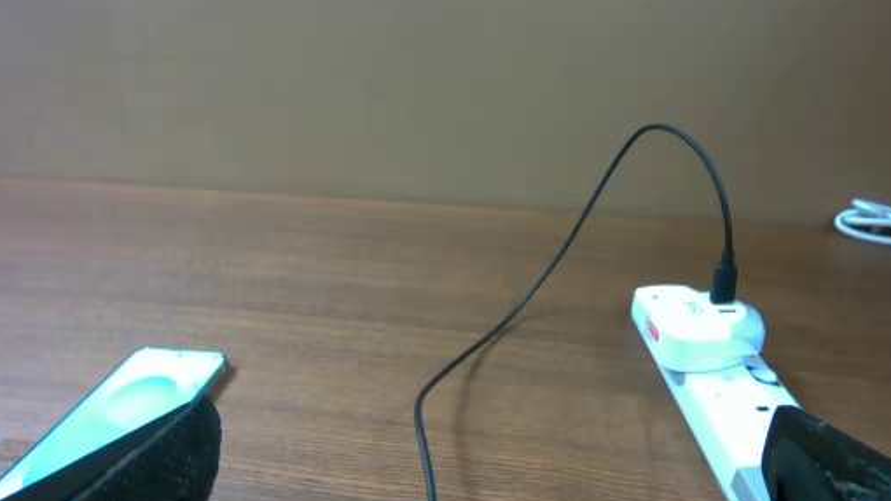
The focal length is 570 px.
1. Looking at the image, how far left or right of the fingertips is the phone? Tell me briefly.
Something like 21.6 cm to the left.
